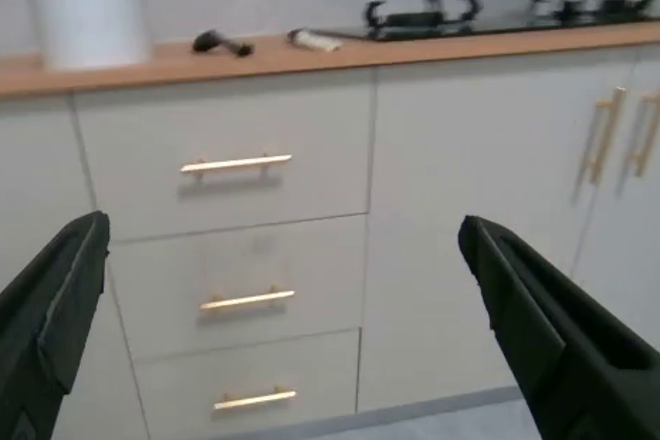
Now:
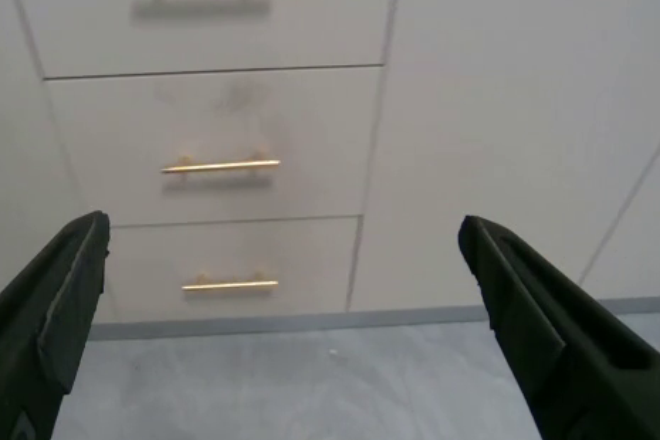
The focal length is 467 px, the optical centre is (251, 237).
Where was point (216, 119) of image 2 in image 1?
[242, 264]
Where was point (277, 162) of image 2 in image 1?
[291, 293]
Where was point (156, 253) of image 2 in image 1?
[188, 378]
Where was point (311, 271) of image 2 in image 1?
[322, 380]
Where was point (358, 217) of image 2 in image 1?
[359, 330]
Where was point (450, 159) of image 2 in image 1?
[425, 276]
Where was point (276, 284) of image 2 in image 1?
[293, 394]
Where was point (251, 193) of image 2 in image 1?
[270, 319]
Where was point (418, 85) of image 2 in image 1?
[394, 225]
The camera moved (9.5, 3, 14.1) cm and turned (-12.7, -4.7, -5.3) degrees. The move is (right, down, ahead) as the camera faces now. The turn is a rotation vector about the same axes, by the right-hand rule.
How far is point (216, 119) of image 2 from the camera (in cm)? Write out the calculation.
In image 1: (242, 264)
Lens distortion: small
Without the rotation = (242, 264) rotated by (12.7, 4.7, 5.3) degrees = (283, 161)
Shift in x = 283 - 216 = 67 px
Pixels from centre = 283 - 251 = 32 px
Depth = (focal length × move right - pixels from centre × move ahead) / shift = (467 × 9.5 - 32 × 14.1) / 67 = (4436.5 - 451.2) / 67 = 3985.3 / 67 = 59.5 cm
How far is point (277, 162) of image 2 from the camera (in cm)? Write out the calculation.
In image 1: (291, 293)
Lens distortion: small
Without the rotation = (291, 293) rotated by (12.7, 4.7, 5.3) degrees = (329, 194)
Shift in x = 329 - 277 = 52 px
Pixels from centre = 329 - 251 = 78 px
Depth = (focal length × move right - pixels from centre × move ahead) / shift = (467 × 9.5 - 78 × 14.1) / 52 = (4436.5 - 1099.8) / 52 = 3336.7 / 52 = 64.2 cm
